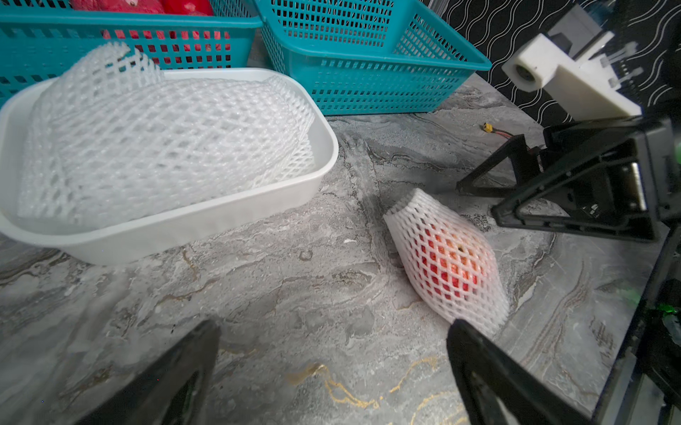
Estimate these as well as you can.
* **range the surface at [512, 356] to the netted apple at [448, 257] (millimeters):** 131
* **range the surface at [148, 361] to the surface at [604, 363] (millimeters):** 435
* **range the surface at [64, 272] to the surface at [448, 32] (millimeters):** 587
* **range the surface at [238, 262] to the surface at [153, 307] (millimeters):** 66
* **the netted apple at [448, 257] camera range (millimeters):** 203
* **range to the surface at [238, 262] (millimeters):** 218
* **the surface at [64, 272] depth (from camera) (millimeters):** 182
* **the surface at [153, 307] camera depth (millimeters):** 184
